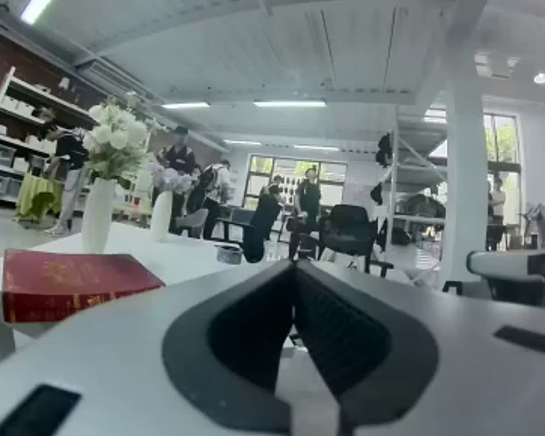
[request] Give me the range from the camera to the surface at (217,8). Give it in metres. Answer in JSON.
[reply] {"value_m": 1.668}
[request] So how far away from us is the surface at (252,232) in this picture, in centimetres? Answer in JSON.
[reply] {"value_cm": 251.6}
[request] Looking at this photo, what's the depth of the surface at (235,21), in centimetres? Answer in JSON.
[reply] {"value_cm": 191.4}
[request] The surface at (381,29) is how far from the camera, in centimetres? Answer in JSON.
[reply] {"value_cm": 164.6}
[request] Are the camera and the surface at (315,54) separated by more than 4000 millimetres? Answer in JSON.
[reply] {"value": false}
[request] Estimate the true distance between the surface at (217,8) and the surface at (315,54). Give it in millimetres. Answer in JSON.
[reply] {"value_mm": 1338}
